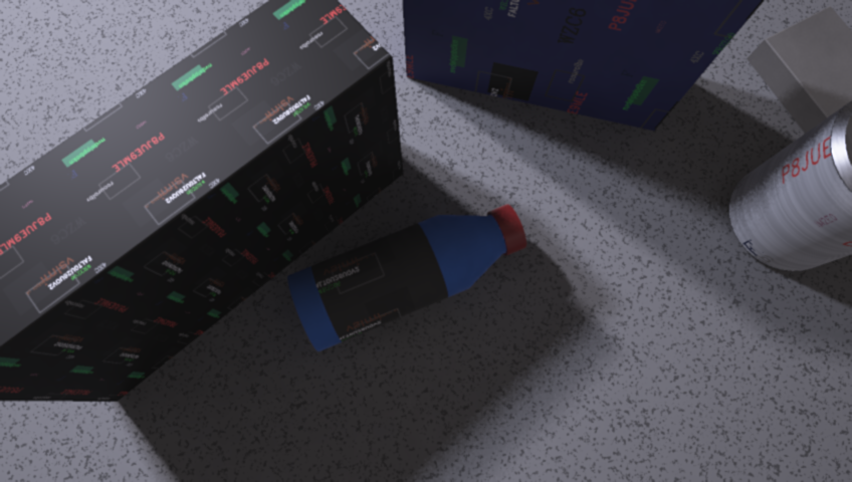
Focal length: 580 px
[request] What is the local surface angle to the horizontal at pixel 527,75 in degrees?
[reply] 90°
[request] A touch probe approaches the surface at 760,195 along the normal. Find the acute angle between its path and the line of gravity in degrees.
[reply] 90°
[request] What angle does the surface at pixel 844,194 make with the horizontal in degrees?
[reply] 90°
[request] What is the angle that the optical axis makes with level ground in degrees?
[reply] 74°
